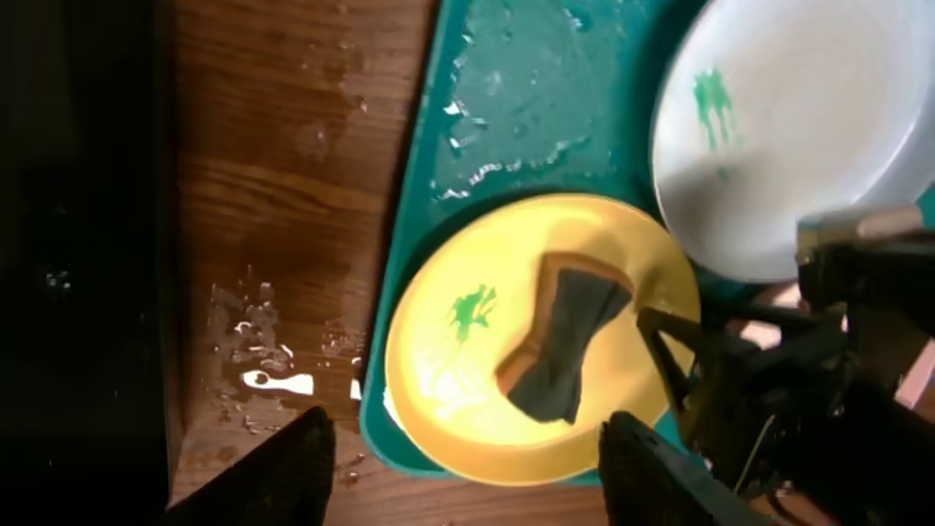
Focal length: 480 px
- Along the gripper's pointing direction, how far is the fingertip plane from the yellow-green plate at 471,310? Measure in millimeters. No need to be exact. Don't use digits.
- One hundred sixty-one millimetres
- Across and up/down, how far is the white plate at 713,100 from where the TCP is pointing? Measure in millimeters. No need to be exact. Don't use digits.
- Right one hundred twenty-nine millimetres and up forty-one millimetres
